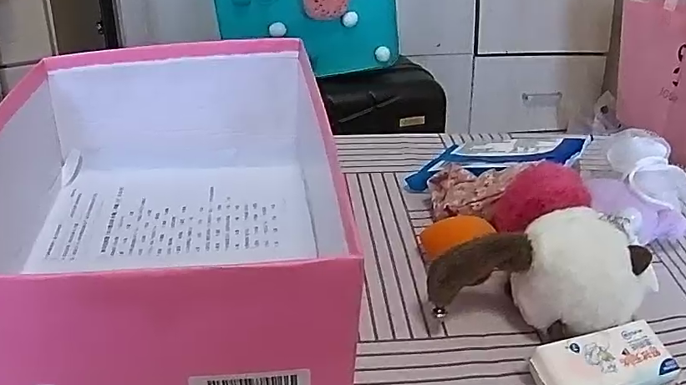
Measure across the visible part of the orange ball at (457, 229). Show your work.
True span: about 4.3 cm
Endpoints: (420, 248), (482, 218)
Span in the image = sqrt((482 - 420)^2 + (248 - 218)^2) = 69 px
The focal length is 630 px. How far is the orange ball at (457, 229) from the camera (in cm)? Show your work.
Depth = focal length * true span / span in the image = 630 * 4.3 / 69 = 39.3 cm
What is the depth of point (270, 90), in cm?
46.6
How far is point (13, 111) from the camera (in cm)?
39.2
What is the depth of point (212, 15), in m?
1.111
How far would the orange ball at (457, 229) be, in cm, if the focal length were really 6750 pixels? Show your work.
Depth = focal length * true span / span in the image = 6750 * 4.3 / 69 = 420.7 cm
